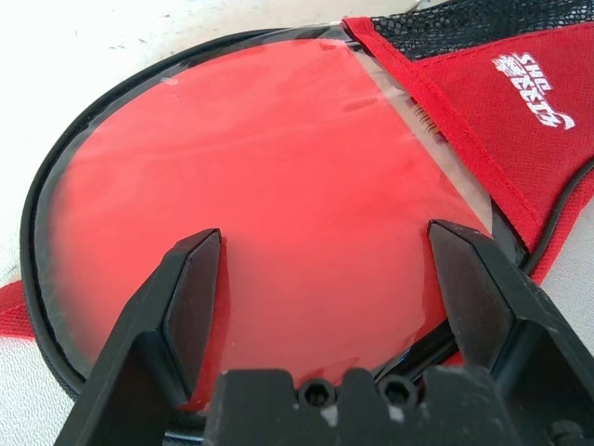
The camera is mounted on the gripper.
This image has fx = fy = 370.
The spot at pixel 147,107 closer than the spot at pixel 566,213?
no
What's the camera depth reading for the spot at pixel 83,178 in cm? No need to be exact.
In this image, the depth of the spot at pixel 83,178 is roughly 15 cm.
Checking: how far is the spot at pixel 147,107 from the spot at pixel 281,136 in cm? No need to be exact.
The spot at pixel 147,107 and the spot at pixel 281,136 sit about 7 cm from each other.
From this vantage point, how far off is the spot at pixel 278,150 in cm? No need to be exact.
The range from the camera to the spot at pixel 278,150 is 15 cm.
